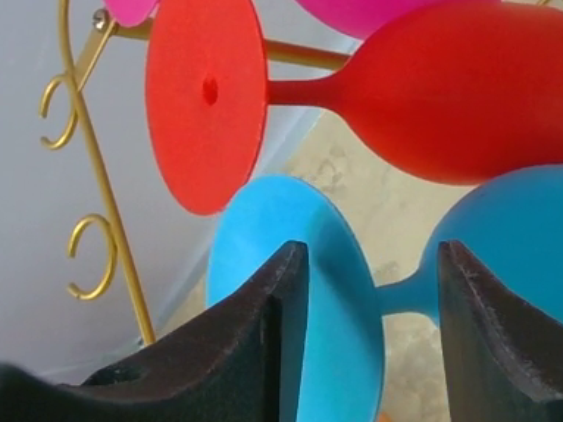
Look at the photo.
Measure the straight-line distance from the surface at (125, 36) to the surface at (37, 150). Answer in inches.
Answer:
14.6
I'm trying to figure out if the surface at (472, 269) or the surface at (125, 36) is closer to the camera. Which?
Answer:
surface at (472, 269)
For the log: distance between the surface at (524, 87) and the surface at (394, 69)? Answer in inches.
Answer:
2.1
Distance from camera: which is greater, the surface at (37, 150) or the surface at (388, 137)?
Answer:
surface at (37, 150)
